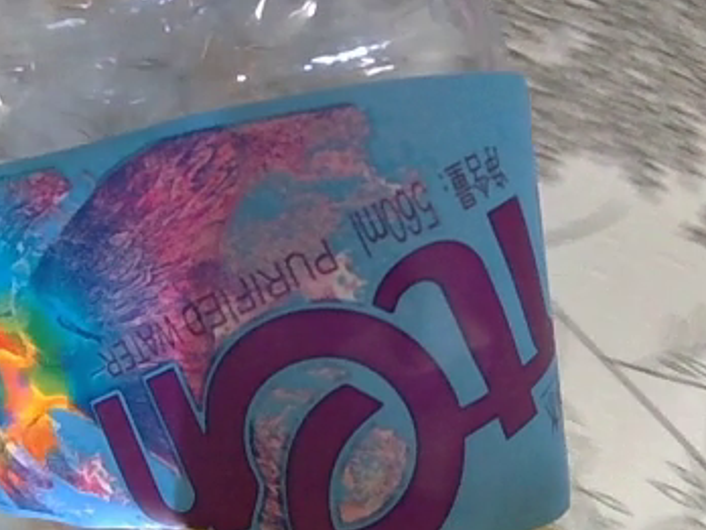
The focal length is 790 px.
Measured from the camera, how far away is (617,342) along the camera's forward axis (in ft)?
0.481

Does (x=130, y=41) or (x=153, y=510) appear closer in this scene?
(x=153, y=510)

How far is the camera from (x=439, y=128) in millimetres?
81

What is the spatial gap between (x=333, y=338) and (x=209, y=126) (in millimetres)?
25

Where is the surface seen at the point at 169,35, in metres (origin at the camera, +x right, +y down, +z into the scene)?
(-0.030, -0.037, 0.128)

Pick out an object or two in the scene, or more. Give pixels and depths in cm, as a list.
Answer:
- blue label (280, 336): 8.1 cm

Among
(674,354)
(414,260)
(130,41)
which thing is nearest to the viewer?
(414,260)

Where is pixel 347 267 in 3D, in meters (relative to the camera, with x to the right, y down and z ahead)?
(-0.001, 0.000, 0.081)

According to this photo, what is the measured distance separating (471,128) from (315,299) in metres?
0.024

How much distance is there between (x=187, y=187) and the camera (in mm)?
82

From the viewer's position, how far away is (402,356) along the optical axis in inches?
3.20

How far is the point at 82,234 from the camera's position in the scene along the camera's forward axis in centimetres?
8.5

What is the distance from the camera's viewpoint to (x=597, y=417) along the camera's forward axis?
14.7cm

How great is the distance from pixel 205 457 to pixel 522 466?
0.034 metres

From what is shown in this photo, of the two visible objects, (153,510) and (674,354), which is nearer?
(153,510)

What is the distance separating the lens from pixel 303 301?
8.1 cm

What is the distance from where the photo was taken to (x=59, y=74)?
0.416 feet

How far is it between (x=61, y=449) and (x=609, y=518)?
104mm
